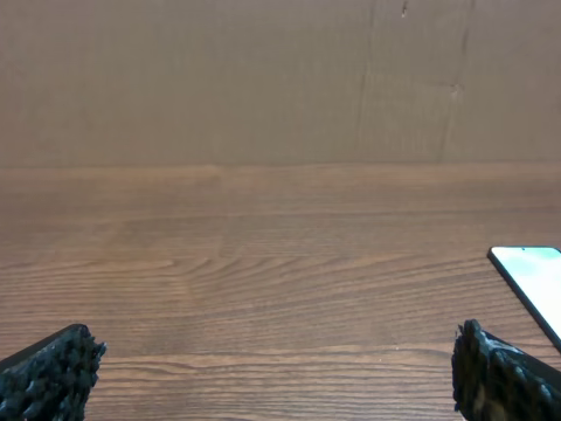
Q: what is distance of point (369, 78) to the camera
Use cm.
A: ~57.4cm
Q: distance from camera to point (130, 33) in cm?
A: ~52.6cm
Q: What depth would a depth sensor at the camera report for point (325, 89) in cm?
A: ~57.8cm
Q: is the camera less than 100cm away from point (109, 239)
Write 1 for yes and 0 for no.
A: 1
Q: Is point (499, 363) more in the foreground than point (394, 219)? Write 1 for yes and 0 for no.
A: 1
